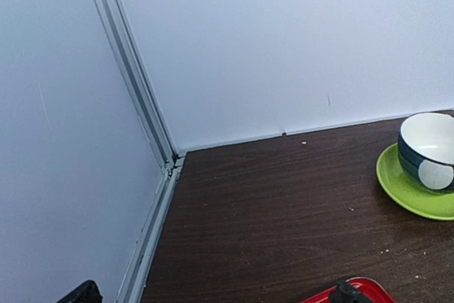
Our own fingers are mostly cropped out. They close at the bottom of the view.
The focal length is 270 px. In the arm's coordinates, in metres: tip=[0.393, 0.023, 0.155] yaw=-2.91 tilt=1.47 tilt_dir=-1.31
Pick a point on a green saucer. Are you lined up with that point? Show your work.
Green saucer: at (438, 207)
Going straight down, the gripper lands: below the picture
Error right in the picture ≈ 0.221 m
Error up in the picture ≈ 0.118 m
Picture right, in the arm's axes = (cos(yaw), sin(yaw)) = (cos(-2.91), sin(-2.91)) = (-0.973, -0.230)
Picture up, in the arm's axes = (-sin(yaw), cos(yaw)) = (0.230, -0.973)
Move = error right · picture right + error up · picture up = 0.221 · (-0.973, -0.230) + 0.118 · (0.230, -0.973) = (-0.188, -0.166) m
Goal = tip + move = (0.393, 0.023) + (-0.188, -0.166) = (0.205, -0.143) m
Length of the move = √((-0.188)² + (-0.166)²) = 0.251 m
Lined up (within 0.02 m)? 0.251 ≥ 0.02, so no
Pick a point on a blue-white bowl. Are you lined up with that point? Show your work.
Blue-white bowl: at (432, 138)
Going straight down, the gripper lands: below the picture
Error right in the picture ≈ 0.266 m
Error up in the picture ≈ 0.199 m
Picture right, in the arm's axes = (cos(yaw), sin(yaw)) = (cos(-2.91), sin(-2.91)) = (-0.973, -0.230)
Picture up, in the arm's axes = (-sin(yaw), cos(yaw)) = (0.230, -0.973)
Move = error right · picture right + error up · picture up = 0.266 · (-0.973, -0.230) + 0.199 · (0.230, -0.973) = (-0.213, -0.255) m
Goal = tip + move = (0.393, 0.023) + (-0.213, -0.255) = (0.180, -0.232) m
Length of the move = √((-0.213)² + (-0.255)²) = 0.332 m
Lined up (within 0.02 m)? 0.332 ≥ 0.02, so no
